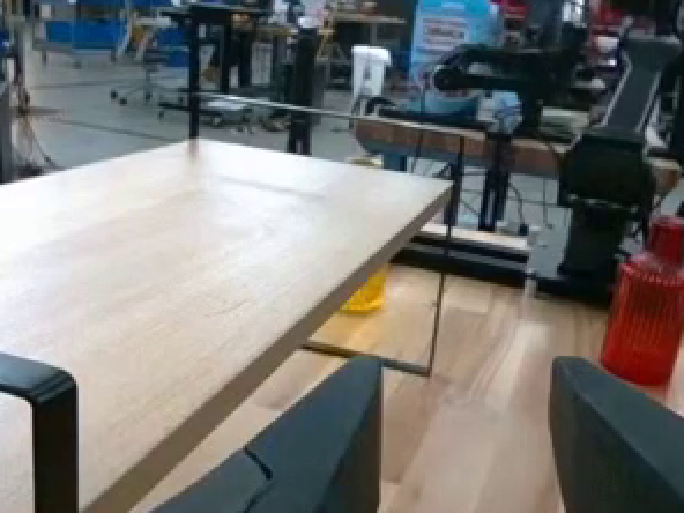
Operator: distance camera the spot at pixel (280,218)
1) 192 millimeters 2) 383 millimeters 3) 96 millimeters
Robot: 2) 383 millimeters
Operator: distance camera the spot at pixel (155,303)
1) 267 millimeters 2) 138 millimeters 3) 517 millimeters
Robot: 1) 267 millimeters
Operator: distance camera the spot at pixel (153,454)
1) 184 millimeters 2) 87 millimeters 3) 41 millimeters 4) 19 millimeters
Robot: 1) 184 millimeters
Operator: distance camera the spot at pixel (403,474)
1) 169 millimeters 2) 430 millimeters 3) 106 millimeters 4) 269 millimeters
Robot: 2) 430 millimeters
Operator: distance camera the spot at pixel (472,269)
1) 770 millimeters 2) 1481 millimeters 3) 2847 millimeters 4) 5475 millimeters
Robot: 1) 770 millimeters
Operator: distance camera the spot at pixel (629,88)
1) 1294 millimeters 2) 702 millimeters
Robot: 2) 702 millimeters
